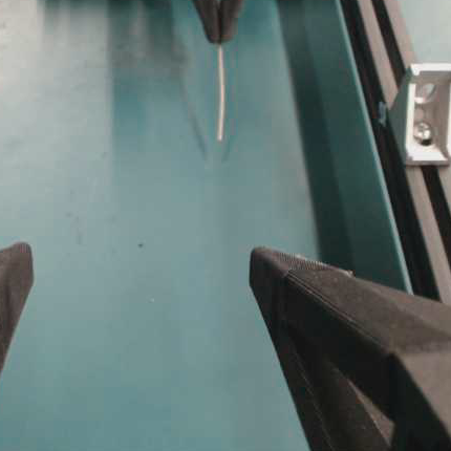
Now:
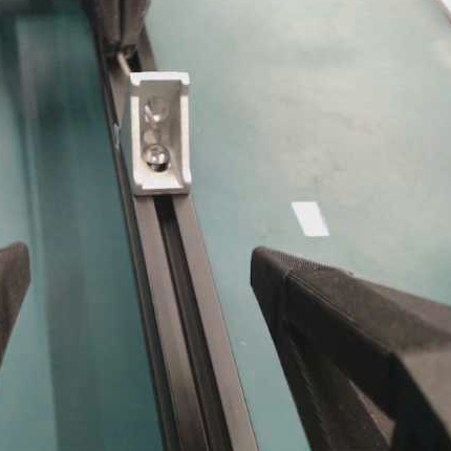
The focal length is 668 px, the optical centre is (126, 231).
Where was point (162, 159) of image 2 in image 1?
[427, 135]
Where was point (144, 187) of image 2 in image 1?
[414, 159]
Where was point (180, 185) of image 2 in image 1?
[445, 158]
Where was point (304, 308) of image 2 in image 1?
on the gripper
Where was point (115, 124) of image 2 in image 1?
[381, 101]
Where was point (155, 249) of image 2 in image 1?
[425, 210]
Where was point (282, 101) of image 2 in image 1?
out of view
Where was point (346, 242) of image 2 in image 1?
out of view
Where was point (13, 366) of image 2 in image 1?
hidden
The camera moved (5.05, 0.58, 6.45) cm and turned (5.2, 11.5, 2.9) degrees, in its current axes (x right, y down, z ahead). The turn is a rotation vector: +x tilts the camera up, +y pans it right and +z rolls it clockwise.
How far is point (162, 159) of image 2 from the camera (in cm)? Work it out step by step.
Match in image 1: (427, 135)
Lens distortion: small
With the camera's turn undone = (427, 135) rotated by (-5.2, -11.5, -2.9) degrees = (272, 190)
Disparity in x = 272 − 162 = 110 px
Pixels from centre = 272 − 126 = 146 px
Depth = (focal length × move right − pixels from centre × move ahead) / disparity = (668 × 5.05 − 146 × 6.45) / 110 = (3373.4 − 941.7) / 110 = 2431.7 / 110 = 22.1 cm
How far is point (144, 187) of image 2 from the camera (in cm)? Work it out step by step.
Match in image 1: (414, 159)
Lens distortion: small
With the camera's turn undone = (414, 159) rotated by (-5.2, -11.5, -2.9) degrees = (262, 212)
Disparity in x = 262 − 144 = 118 px
Pixels from centre = 262 − 126 = 136 px
Depth = (focal length × move right − pixels from centre × move ahead) / disparity = (668 × 5.05 − 136 × 6.45) / 118 = (3373.4 − 877.2) / 118 = 2496.2 / 118 = 21.2 cm
